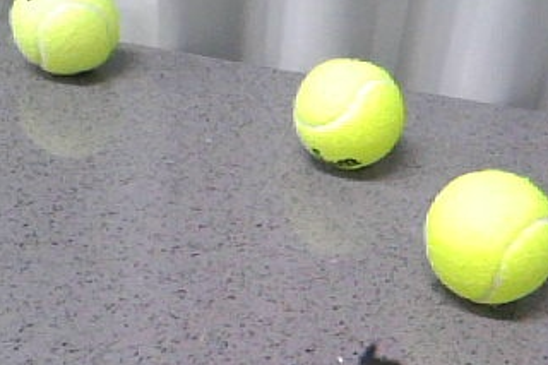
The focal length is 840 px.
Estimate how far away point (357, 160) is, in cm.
50.5
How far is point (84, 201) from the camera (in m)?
0.46
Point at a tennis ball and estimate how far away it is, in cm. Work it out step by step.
Position in the image: (492, 225)
Endpoints: (493, 170), (493, 304)
Size in pixels = 304 - 170 = 134 px
Physical size ≈ 6.5 cm
Distance from the camera = focal length * physical size / size in pixels = 840 * 6.5 / 134 = 40.7 cm
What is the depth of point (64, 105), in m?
0.55
